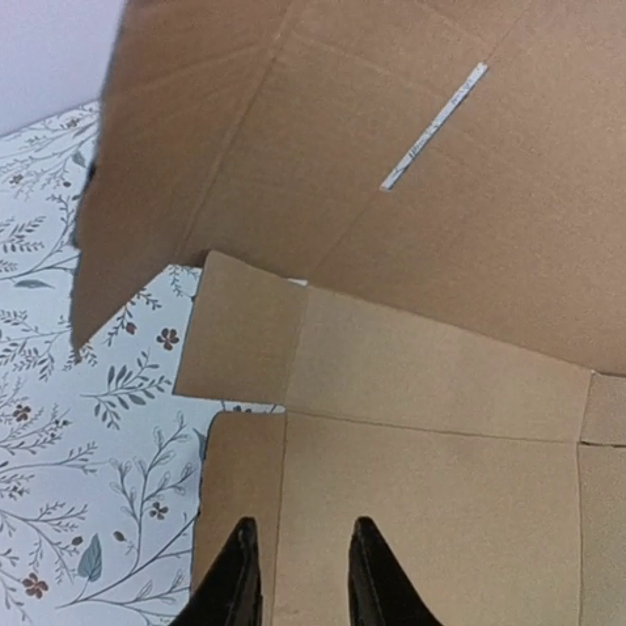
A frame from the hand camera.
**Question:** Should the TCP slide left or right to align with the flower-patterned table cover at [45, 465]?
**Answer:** left

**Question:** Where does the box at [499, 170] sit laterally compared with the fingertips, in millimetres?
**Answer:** right by 74 mm

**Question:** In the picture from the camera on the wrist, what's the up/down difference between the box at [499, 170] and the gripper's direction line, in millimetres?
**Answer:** up by 69 mm

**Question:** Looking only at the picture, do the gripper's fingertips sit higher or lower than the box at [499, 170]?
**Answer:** lower

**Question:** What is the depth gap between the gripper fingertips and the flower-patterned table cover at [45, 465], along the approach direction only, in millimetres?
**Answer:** about 132 mm

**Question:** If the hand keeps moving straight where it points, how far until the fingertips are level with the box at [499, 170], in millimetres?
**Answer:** about 101 mm

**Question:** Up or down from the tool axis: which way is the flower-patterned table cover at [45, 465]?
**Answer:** down

